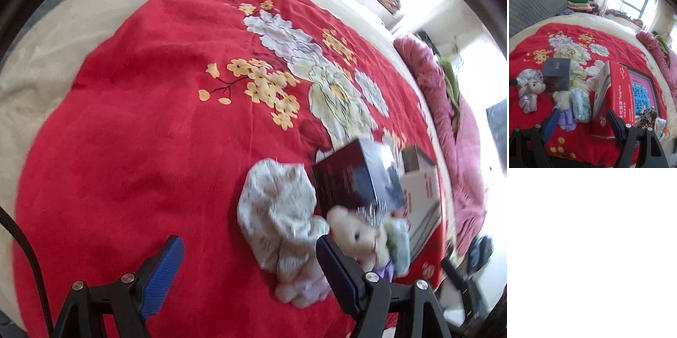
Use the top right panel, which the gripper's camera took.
(1) How far are the red carton near (615, 95) and the red flowered blanket near (521, 54) from each other?
(A) 25.3 in
(B) 40.8 in
(C) 65.9 in
(D) 15.7 in
Solution: D
(2) Need depth of the wrapped tissue pack near (580, 103) from the camera.
(A) 13.1 in
(B) 3.1 in
(C) 6.4 in
Solution: C
(3) how much deeper in the frame is the red flowered blanket near (521, 54) than the red carton near (615, 95)
(A) 1.0 in
(B) 3.0 in
(C) 1.8 in
Solution: B
(4) Give me the direct distance from the framed pink book near (642, 90) to the dark box near (557, 74).
(A) 13.3 in
(B) 7.2 in
Solution: A
(5) Camera distance of the spot at pixel (649, 82)?
(A) 8.2 in
(B) 40.5 in
(C) 23.8 in
(D) 14.0 in
Solution: D
(6) Straight-line distance, the crowned teddy bear near (530, 90) to the spot at pixel (649, 82)?
(A) 31.5 in
(B) 12.2 in
(C) 19.6 in
Solution: C
(7) In the actual world, the spot at pixel (539, 115) is how far from the wrapped tissue pack near (580, 103)?
(A) 16.5 in
(B) 8.6 in
(C) 4.5 in
(D) 2.4 in
Solution: C
(8) is the camera less than 27 in away from the framed pink book near (642, 90)
(A) No
(B) Yes
Solution: B
